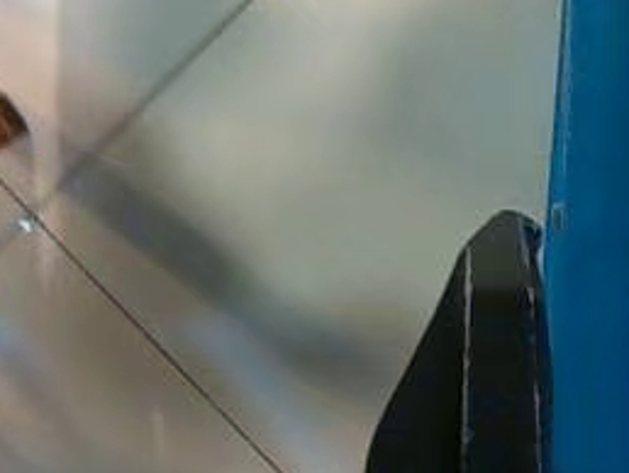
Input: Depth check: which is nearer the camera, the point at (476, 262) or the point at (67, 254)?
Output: point at (476, 262)
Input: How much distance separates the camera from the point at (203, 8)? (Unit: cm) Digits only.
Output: 74.9
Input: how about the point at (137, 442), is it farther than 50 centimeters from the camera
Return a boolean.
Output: true
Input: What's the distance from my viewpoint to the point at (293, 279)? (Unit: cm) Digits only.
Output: 85.1
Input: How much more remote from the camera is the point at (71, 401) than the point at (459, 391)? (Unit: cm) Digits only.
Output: 94.6
